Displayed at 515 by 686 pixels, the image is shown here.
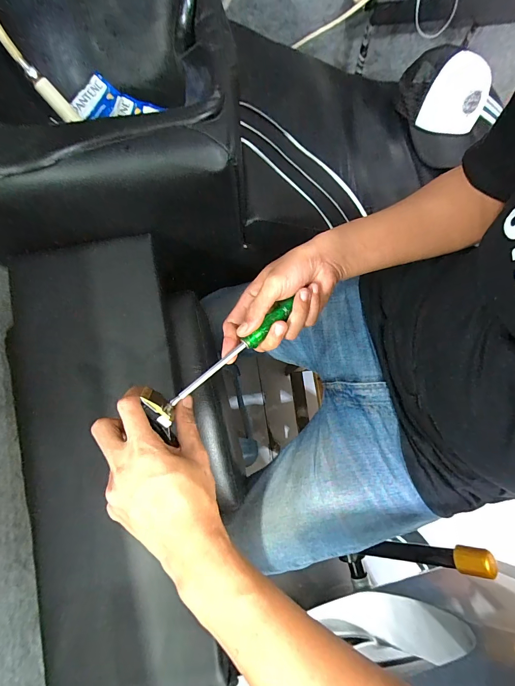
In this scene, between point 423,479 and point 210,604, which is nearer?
point 210,604

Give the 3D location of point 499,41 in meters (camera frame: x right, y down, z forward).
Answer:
(0.661, -0.823, 0.876)

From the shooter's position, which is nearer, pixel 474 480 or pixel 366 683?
pixel 366 683

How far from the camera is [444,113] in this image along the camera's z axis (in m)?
0.699

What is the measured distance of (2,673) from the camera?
42.8cm

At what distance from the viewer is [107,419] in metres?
0.302

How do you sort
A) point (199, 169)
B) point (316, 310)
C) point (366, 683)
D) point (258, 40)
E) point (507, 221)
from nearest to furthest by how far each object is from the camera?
point (366, 683)
point (507, 221)
point (316, 310)
point (199, 169)
point (258, 40)

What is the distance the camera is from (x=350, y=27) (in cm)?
74.9

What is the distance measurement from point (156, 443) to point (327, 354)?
0.311 metres

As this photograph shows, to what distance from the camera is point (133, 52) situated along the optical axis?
1.892ft

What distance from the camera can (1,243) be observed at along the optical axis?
43.2 centimetres

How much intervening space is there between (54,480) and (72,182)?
36.9 centimetres

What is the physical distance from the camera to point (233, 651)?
0.229 m

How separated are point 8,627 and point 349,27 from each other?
51.25 inches

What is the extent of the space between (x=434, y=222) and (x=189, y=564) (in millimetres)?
424

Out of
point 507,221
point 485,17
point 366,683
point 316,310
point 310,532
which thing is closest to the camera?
point 366,683

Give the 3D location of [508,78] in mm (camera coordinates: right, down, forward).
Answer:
(780, -826, 1001)

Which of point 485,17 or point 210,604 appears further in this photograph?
point 485,17

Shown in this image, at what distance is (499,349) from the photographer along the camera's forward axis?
0.287m

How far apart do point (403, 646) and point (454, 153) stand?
90.4 cm

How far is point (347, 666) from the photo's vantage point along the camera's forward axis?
8.69 inches

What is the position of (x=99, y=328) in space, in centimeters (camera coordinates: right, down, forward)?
(-22.4, -2.1, 45.7)

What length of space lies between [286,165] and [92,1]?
396mm
